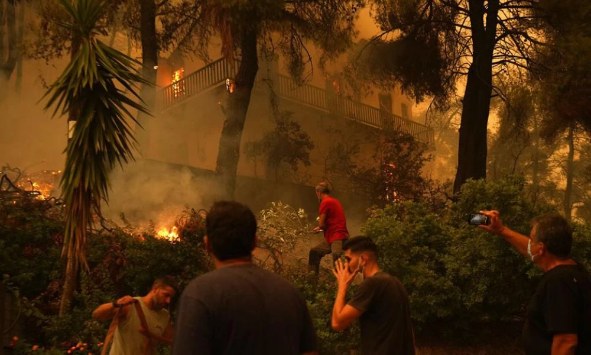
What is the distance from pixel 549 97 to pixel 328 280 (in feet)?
30.3

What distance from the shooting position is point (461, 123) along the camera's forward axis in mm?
14281

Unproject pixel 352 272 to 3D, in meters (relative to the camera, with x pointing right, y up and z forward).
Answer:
(0.39, -0.65, 4.16)

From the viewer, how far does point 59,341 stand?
7.12 m

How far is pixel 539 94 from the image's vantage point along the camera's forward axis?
1630cm

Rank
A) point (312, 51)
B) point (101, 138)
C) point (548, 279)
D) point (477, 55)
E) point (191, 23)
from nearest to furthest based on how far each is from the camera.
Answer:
point (548, 279) → point (101, 138) → point (477, 55) → point (191, 23) → point (312, 51)

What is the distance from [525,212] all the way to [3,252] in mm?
6871

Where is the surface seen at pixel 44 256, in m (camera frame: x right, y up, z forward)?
(-3.51, -1.11, 8.55)

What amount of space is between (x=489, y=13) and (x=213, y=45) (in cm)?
990

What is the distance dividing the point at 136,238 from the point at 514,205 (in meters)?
5.33

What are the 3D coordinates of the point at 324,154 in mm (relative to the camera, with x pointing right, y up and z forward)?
(984, 781, 20953)

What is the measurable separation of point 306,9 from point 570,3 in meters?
6.79

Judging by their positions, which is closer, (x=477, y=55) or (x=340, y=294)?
(x=340, y=294)

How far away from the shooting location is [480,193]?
8148mm

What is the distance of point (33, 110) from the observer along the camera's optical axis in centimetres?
1789

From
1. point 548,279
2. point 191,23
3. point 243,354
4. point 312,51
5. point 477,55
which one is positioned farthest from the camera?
point 312,51

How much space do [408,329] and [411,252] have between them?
13.7 feet

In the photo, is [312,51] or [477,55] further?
[312,51]

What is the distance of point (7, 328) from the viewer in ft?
23.0

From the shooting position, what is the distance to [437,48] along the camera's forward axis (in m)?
16.7

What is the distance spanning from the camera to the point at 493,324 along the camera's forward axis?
27.2ft

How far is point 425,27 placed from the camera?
16469 millimetres
